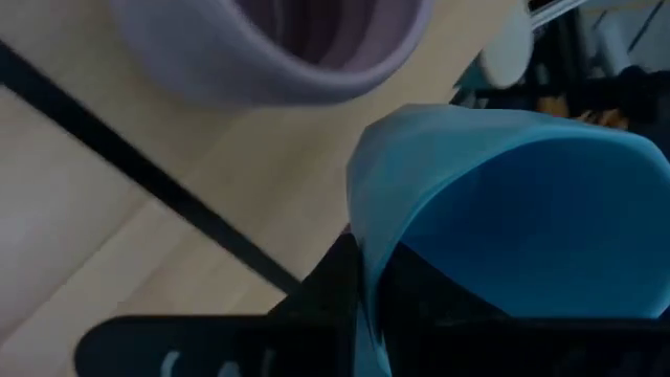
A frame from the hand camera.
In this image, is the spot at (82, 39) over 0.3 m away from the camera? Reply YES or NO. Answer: NO
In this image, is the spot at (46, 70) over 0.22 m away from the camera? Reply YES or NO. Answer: NO
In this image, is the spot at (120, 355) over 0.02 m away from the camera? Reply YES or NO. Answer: YES
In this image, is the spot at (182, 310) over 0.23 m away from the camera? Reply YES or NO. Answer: YES
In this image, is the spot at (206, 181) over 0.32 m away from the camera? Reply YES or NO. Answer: NO
